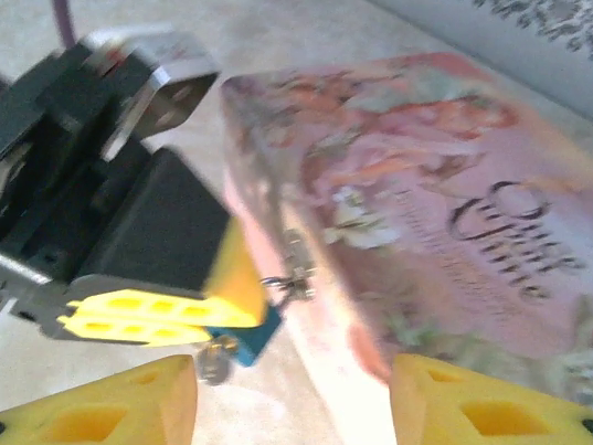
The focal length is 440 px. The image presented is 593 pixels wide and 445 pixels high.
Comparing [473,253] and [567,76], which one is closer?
[473,253]

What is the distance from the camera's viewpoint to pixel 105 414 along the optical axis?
0.235 ft

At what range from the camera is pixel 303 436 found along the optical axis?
0.678 ft

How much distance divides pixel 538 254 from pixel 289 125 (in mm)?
131

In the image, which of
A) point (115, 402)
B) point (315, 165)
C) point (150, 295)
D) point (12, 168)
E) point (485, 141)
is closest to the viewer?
point (115, 402)

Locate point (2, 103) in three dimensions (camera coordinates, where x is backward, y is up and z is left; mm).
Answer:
(-96, 27, 66)

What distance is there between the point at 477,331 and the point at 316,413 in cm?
9.6

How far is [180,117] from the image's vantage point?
206mm

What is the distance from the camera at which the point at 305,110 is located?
23.6cm

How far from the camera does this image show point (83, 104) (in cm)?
11.0

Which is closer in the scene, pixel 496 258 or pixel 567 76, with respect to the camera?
pixel 496 258

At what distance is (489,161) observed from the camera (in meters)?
0.23

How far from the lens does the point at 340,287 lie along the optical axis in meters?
0.17

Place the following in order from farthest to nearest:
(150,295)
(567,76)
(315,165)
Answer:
(567,76)
(315,165)
(150,295)

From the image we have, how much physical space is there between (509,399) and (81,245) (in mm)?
111

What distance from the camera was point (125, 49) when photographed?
0.14 m

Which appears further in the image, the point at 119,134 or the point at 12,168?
the point at 119,134

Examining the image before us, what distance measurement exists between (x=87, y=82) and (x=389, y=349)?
0.12 m

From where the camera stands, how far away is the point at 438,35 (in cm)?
56.1

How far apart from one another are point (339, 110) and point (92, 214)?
152 millimetres

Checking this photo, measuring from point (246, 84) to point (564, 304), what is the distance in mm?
188

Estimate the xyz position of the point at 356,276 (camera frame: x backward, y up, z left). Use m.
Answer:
(-0.168, -0.021, -0.023)

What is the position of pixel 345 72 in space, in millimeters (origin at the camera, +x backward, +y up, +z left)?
(-268, 93, -30)
